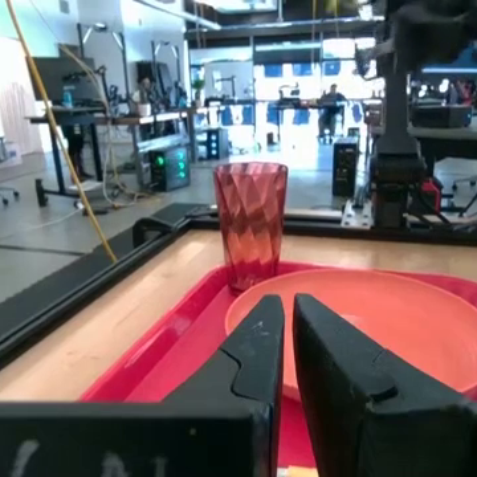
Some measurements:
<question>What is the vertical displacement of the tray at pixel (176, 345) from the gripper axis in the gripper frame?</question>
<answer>I'd say 19.2 cm down.</answer>
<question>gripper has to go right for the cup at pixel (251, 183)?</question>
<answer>no</answer>
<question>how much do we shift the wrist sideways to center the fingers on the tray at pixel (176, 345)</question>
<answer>It's 8.9 cm left.</answer>
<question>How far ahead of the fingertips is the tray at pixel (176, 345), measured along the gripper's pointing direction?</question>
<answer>Around 28.0 cm to go.</answer>
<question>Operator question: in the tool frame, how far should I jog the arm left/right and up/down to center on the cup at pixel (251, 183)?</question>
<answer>You'd move 1.3 cm left and 4.6 cm down.</answer>
